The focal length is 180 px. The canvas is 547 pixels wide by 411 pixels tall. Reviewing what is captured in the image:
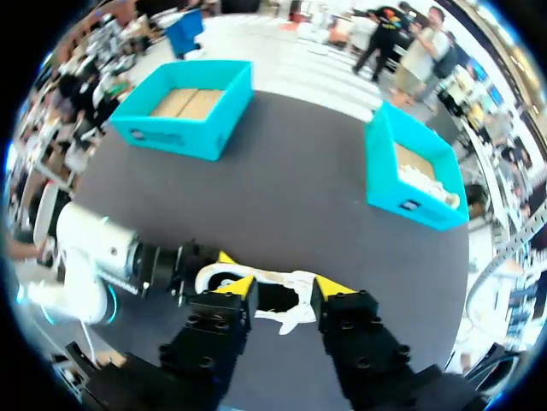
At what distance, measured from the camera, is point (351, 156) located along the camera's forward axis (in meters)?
0.49

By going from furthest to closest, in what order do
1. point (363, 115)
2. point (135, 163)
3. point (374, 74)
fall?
point (374, 74)
point (363, 115)
point (135, 163)

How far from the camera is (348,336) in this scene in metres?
0.07

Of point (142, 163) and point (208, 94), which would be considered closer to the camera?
point (142, 163)

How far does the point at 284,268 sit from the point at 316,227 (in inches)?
4.74

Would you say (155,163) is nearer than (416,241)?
Yes

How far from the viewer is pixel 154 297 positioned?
0.995 feet

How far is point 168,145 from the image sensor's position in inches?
15.07

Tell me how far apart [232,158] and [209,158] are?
0.191 feet

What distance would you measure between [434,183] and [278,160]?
0.47 metres

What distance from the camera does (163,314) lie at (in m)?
0.29

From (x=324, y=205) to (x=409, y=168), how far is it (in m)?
0.29

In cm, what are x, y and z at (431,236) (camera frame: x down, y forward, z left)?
(8.8, 46.0, -49.5)

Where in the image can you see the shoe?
(295, 280)

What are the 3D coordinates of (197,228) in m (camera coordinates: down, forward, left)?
(0.040, 0.372, 0.200)

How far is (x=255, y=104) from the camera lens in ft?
1.67

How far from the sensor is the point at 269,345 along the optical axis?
31.5 centimetres

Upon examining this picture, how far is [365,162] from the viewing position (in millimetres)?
498
